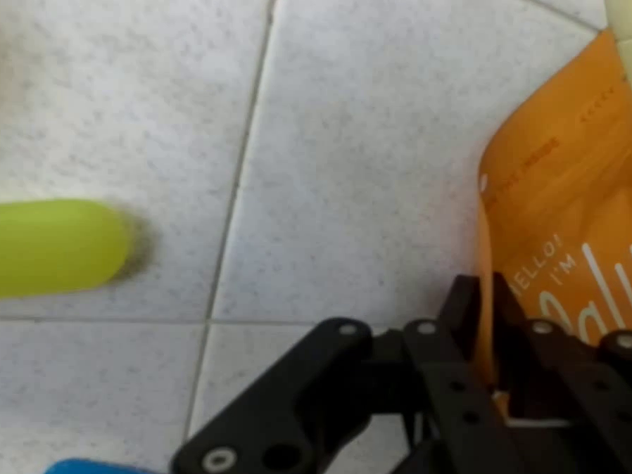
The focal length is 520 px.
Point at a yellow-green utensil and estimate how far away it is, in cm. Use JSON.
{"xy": [28, 249], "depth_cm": 11.4}
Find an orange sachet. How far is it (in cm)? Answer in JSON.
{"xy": [576, 190], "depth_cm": 16.9}
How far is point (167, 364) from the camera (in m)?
0.145
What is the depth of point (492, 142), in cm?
16.0
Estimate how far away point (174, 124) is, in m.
0.121
